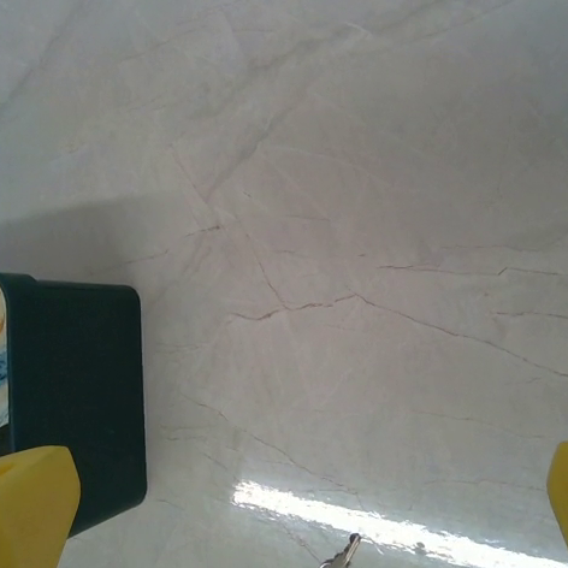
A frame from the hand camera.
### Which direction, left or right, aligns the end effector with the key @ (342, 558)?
right

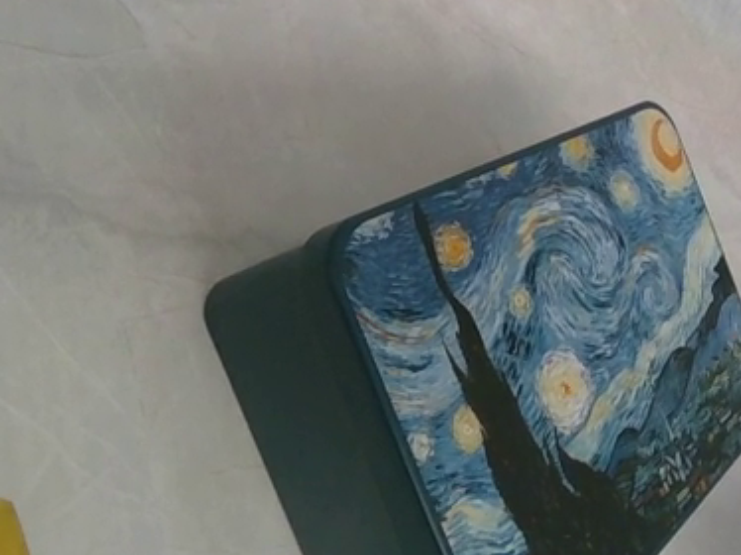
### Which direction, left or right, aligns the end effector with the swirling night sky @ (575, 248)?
right

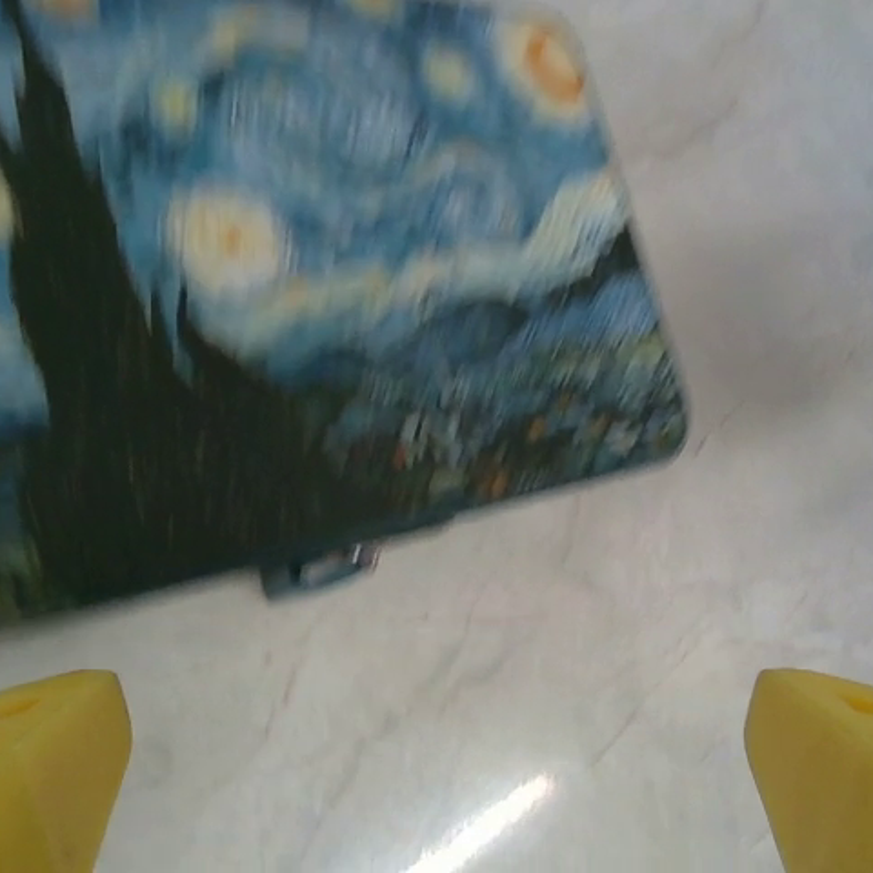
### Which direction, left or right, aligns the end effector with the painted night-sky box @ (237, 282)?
left

